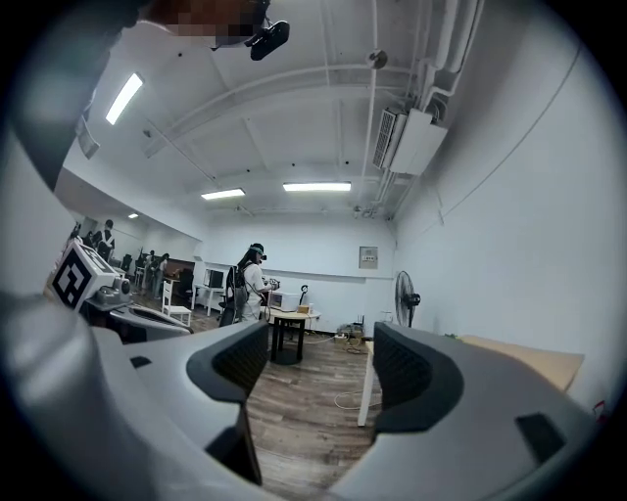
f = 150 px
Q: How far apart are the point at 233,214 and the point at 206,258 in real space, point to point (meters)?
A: 1.620 m.
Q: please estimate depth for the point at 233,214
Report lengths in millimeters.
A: 4194 mm.
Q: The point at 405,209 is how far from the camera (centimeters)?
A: 278.9 cm.
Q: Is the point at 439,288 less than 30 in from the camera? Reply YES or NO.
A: NO.
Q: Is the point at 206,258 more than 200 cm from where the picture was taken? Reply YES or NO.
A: YES.
